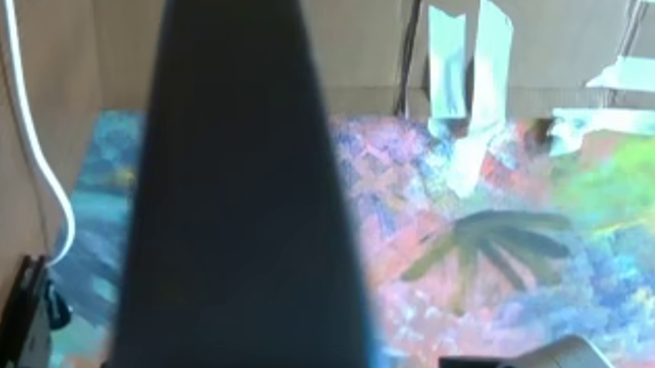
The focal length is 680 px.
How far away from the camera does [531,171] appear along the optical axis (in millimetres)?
1141

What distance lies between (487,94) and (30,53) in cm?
68.5

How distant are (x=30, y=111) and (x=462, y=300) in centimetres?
91.8

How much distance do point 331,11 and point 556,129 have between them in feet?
1.347

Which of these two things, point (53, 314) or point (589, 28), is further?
point (589, 28)

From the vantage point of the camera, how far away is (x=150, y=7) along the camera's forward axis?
90.1 cm

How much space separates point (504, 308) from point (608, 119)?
40.1 centimetres

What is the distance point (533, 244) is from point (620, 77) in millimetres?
319

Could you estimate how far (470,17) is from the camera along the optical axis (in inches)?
38.33

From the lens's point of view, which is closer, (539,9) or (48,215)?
(48,215)

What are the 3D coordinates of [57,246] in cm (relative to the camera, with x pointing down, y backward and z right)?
(6.7, -69.4, -28.9)

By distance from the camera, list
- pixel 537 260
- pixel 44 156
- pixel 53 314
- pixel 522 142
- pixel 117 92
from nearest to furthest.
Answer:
pixel 53 314 → pixel 44 156 → pixel 117 92 → pixel 522 142 → pixel 537 260

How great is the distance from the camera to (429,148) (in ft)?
3.581

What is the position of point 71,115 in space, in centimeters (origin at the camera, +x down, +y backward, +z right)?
(-8.2, -77.0, -30.5)

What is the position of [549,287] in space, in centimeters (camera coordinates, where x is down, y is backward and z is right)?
(18.4, -129.0, 39.1)

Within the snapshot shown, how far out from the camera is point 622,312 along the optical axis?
1.350m

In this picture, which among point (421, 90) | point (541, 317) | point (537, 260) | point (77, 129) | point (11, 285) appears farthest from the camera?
point (541, 317)

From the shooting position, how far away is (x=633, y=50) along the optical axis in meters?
1.040

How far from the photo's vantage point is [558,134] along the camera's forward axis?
1105 mm

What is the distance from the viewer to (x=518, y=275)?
4.149ft

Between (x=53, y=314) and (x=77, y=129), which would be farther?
(x=77, y=129)

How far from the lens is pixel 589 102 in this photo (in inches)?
42.52

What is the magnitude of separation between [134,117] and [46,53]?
13.47 inches
